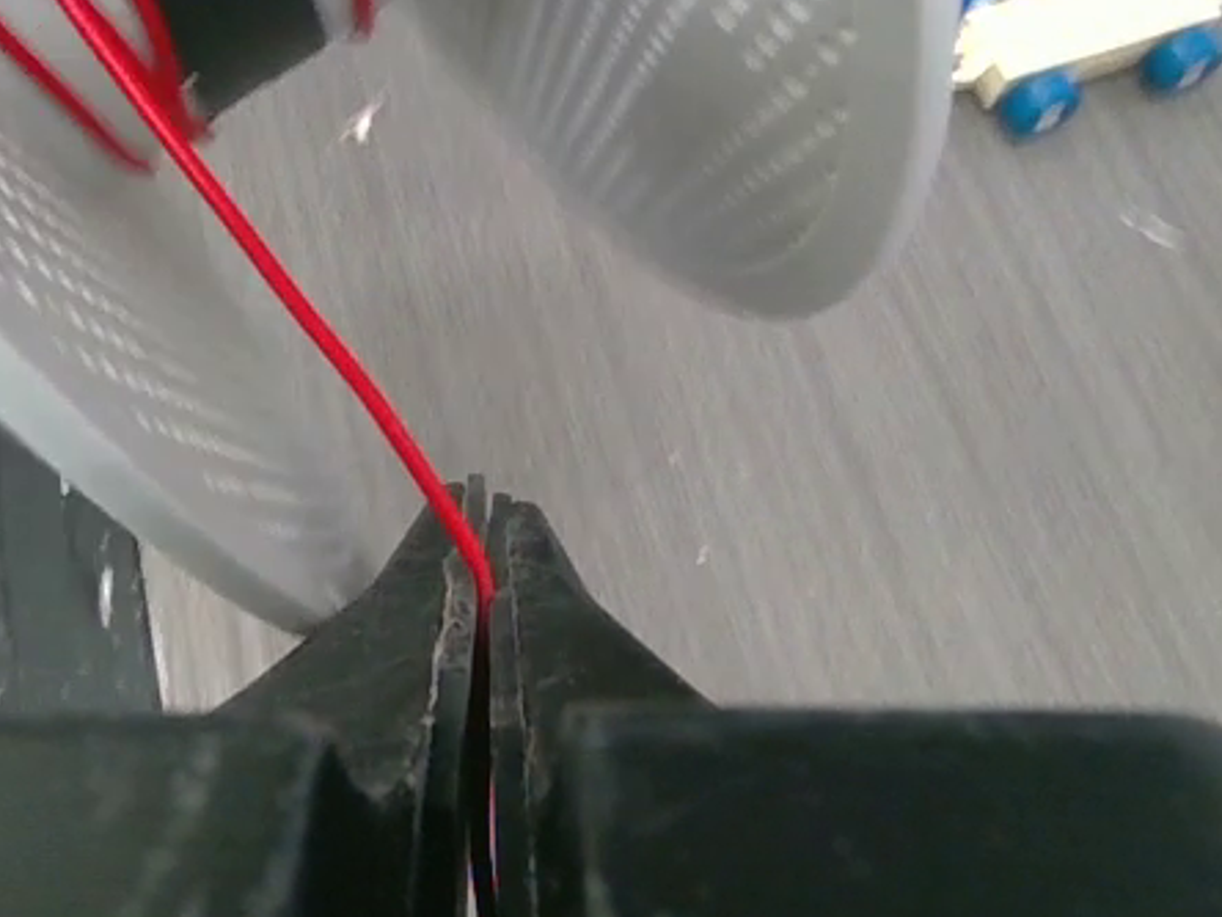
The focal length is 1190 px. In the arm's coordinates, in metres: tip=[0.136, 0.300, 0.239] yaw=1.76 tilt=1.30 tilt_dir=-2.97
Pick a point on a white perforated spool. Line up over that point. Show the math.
White perforated spool: at (700, 34)
Where the gripper would land: (464, 746)
Error right in the picture ≈ 0.022 m
Error up in the picture ≈ 0.039 m
Picture right, in the arm's axes = (cos(yaw), sin(yaw)) = (cos(1.76), sin(1.76)) = (-0.188, 0.982)
Picture up, in the arm's axes = (-sin(yaw), cos(yaw)) = (-0.982, -0.188)
Move = error right × picture right + error up × picture up = 0.022 × (-0.188, 0.982) + 0.039 × (-0.982, -0.188) = (-0.042, 0.014) m
Goal = tip + move = (0.136, 0.300) + (-0.042, 0.014) = (0.094, 0.314) m
Distance to move = √((-0.042)² + 0.014²) = 0.044 m
Lined up before moving (within 0.02 m)? 0.044 ≥ 0.02, so no
